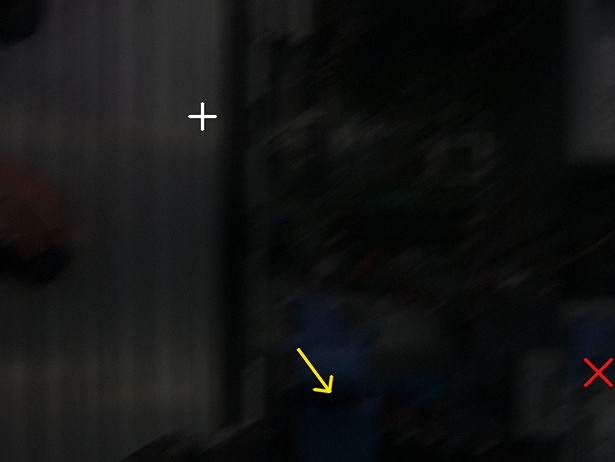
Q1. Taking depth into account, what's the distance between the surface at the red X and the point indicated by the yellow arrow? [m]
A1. 0.288

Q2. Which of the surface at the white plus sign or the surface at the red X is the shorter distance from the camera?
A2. surface at the red X

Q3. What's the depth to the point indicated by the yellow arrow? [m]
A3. 0.115

